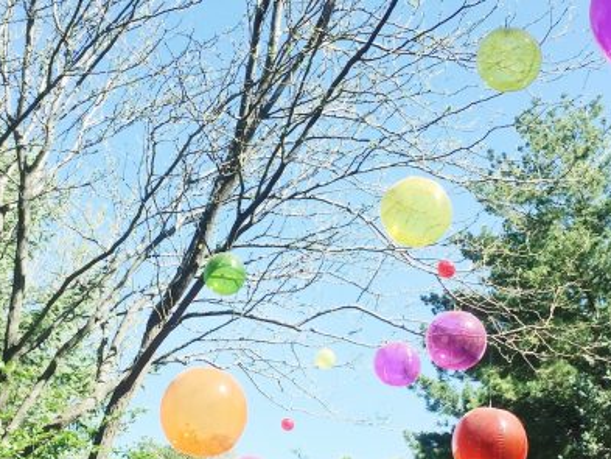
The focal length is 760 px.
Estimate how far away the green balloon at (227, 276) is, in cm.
437.5
